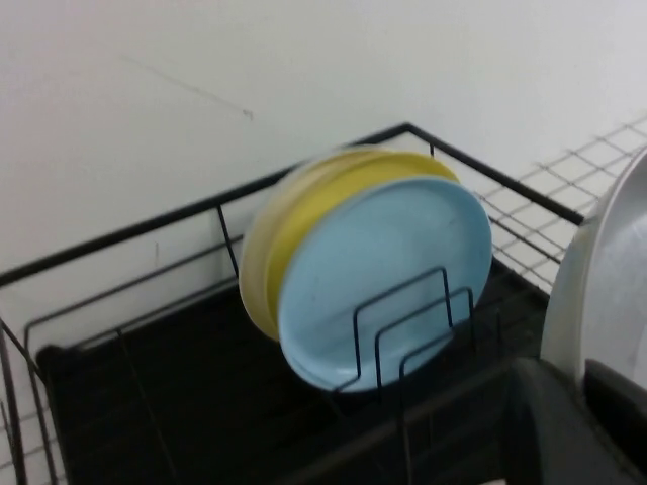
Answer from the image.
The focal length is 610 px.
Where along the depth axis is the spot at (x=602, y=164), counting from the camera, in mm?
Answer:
784 millimeters
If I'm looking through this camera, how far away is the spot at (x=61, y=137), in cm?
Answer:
47.1 centimeters
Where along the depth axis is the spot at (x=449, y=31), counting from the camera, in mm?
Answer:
582 millimeters
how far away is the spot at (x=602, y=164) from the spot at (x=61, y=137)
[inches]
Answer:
24.9 inches
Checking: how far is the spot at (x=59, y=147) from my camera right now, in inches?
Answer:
18.7 inches
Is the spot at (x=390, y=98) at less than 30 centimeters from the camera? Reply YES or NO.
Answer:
NO
